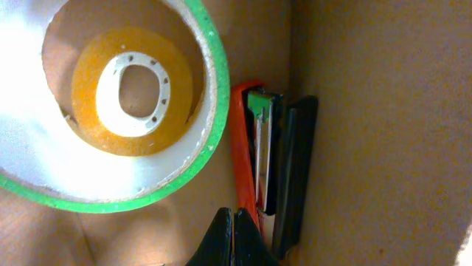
The real width of the yellow tape roll is roughly 2.2 inches.
The camera's distance to the yellow tape roll comes out to 4.2 inches.
